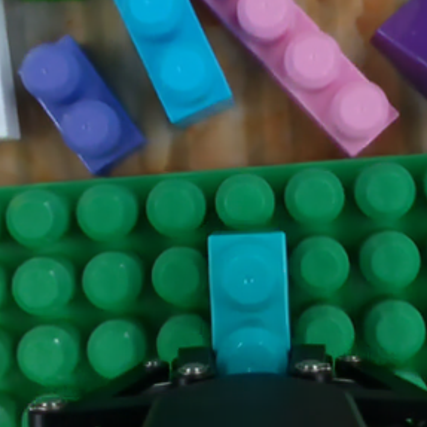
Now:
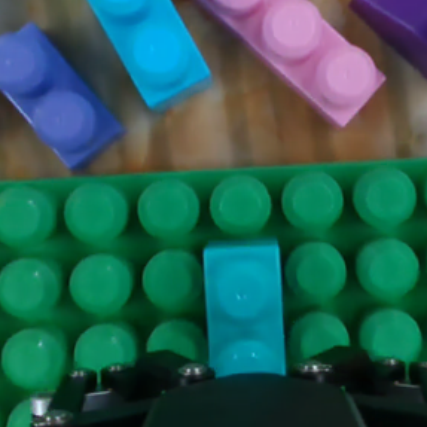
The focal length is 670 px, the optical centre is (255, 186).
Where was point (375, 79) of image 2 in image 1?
[388, 115]
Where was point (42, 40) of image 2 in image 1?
[77, 53]
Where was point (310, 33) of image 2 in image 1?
[328, 66]
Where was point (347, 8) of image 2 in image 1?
[368, 43]
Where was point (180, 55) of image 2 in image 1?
[205, 75]
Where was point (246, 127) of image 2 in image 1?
[263, 149]
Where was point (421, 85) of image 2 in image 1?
out of view
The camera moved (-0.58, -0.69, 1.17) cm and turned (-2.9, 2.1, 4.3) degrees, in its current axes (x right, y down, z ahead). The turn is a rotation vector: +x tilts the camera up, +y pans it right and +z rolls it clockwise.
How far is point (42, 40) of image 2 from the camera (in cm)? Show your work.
Match in image 1: (77, 53)
Lens distortion: small
With the camera's turn undone = (77, 53) rotated by (2.9, -2.1, -4.3) degrees = (37, 31)
Shift in y = 31 - 40 = -9 px, too small to triangulate
Depth by eye ≈ 30.6 cm
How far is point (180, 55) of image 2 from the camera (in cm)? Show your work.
Match in image 1: (205, 75)
Lens distortion: small
With the camera's turn undone = (205, 75) rotated by (2.9, -2.1, -4.3) degrees = (170, 44)
Shift in y = 44 - 55 = -11 px
Pixels from centre = 44 - 186 = -142 px
Depth = (focal length * move down - pixels from centre * move ahead) / shift = (670 * (-0.69) - (-142) * 1.17) / (-11) = (-462.3 - (-166.14)) / (-11) = -296.16 / (-11) = 26.9 cm
